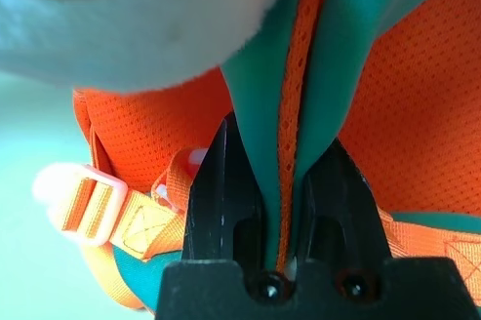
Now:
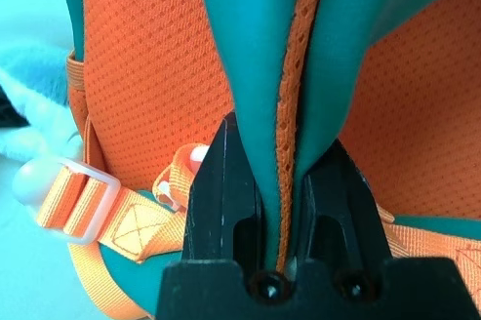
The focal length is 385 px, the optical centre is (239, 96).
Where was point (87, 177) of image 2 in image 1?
[95, 181]
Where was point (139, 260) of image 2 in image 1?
[144, 259]
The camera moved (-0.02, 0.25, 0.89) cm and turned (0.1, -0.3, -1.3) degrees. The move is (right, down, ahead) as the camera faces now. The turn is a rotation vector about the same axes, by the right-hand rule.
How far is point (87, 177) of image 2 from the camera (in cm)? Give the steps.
Same point in image 1: (95, 181)
Lens distortion: small
With the camera's turn undone = (95, 181) rotated by (-0.1, 0.3, 1.3) degrees = (95, 178)
Parallax in x = 95 - 87 = 8 px, too small to triangulate
Depth ≈ 15.3 cm
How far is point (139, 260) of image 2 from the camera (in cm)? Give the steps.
Same point in image 1: (144, 259)
Lens distortion: small
With the camera's turn undone = (144, 259) rotated by (-0.1, 0.3, 1.3) degrees = (142, 257)
Parallax in x = 142 - 139 = 3 px, too small to triangulate
Depth ≈ 14.2 cm
